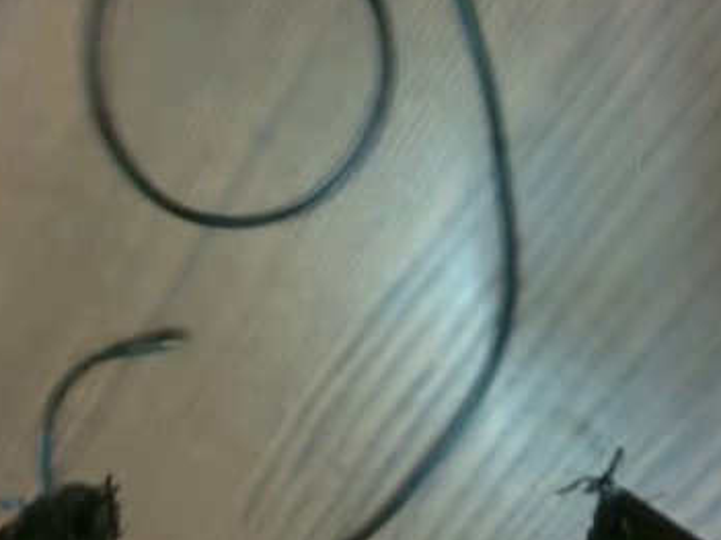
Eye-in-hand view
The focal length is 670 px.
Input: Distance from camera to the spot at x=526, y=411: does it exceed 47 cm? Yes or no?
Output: No.
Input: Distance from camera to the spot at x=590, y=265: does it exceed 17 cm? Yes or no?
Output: Yes.
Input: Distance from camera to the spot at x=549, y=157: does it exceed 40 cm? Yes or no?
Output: No.
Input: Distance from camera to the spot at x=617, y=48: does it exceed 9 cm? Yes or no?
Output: Yes.
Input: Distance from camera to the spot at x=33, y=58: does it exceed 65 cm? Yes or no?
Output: No.
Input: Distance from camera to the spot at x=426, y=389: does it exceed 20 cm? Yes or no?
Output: Yes.
